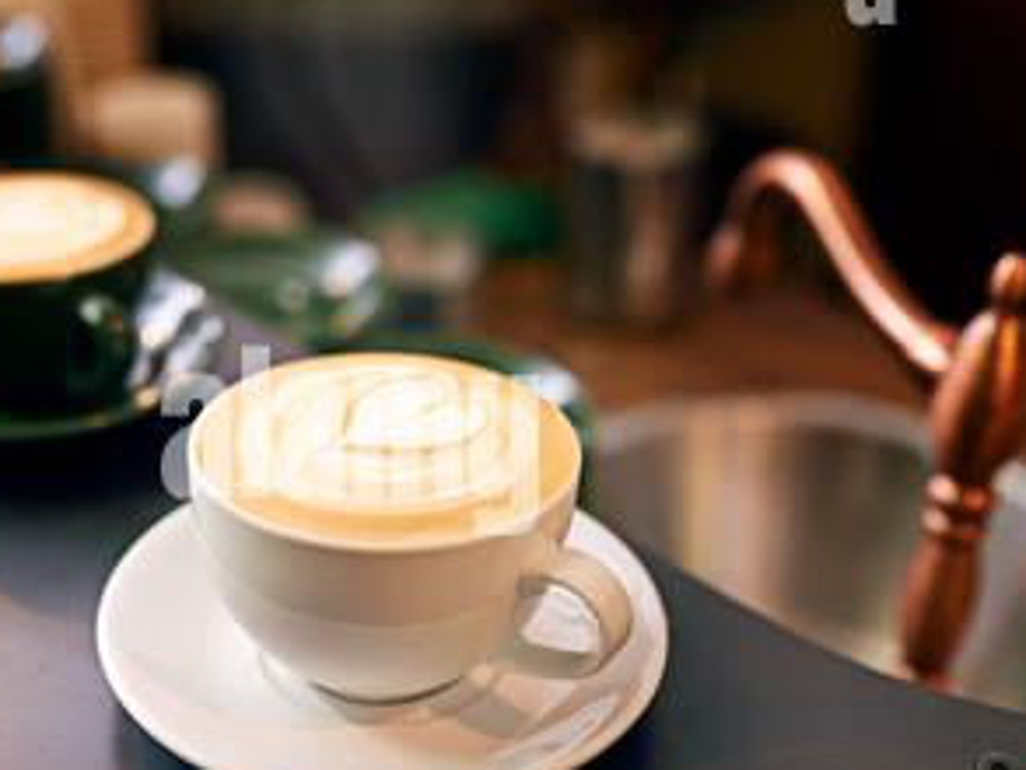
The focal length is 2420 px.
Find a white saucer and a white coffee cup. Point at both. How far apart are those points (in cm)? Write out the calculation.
White saucer: pixel (337, 733), depth ≈ 65.4 cm
White coffee cup: pixel (400, 593), depth ≈ 62.7 cm
Difference in the image plane ≈ 4.2 cm
Depth difference = 65.4 − 62.7 = 2.7 cm
Straight-line distance = √(difference in the image plane² + depth difference²) = √(4.2² + 2.7²) = 5.0 cm
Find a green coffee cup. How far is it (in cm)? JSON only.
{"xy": [22, 281], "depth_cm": 77.8}
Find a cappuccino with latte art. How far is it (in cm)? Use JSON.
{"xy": [386, 449], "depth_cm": 65.0}
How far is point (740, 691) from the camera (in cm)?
68.7
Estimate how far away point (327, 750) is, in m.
0.647
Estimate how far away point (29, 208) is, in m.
0.822
